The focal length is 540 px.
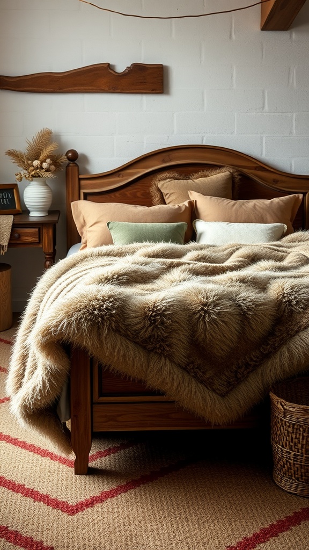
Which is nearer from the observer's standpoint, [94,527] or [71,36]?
[94,527]

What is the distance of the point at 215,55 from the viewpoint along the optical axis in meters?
3.49

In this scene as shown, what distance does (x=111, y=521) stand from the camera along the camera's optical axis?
4.91ft

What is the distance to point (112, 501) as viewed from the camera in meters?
1.59

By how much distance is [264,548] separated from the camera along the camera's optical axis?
1.39 metres

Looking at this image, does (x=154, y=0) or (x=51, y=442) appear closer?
(x=51, y=442)

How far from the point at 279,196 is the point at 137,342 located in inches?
87.4

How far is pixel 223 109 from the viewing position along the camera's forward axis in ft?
11.6

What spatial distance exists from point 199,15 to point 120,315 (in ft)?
7.45

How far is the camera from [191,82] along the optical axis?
3502 millimetres

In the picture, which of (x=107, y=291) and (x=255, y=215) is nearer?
(x=107, y=291)

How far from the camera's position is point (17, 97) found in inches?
135

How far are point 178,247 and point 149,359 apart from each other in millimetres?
903

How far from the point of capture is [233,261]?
7.37ft

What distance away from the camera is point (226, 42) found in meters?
3.48

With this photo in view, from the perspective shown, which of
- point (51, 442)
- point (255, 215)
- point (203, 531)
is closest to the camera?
point (203, 531)

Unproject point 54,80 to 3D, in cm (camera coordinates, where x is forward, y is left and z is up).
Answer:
(340, 63, 121)

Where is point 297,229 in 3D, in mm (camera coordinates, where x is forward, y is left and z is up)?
(3486, -917, 294)

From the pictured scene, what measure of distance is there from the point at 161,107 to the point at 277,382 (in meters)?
2.32

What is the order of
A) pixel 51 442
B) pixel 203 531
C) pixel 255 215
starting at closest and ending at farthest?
pixel 203 531, pixel 51 442, pixel 255 215

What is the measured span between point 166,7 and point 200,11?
0.21m

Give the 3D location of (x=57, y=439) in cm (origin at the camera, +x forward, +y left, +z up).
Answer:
(170, 30, -51)

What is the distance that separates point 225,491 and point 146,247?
1112 mm
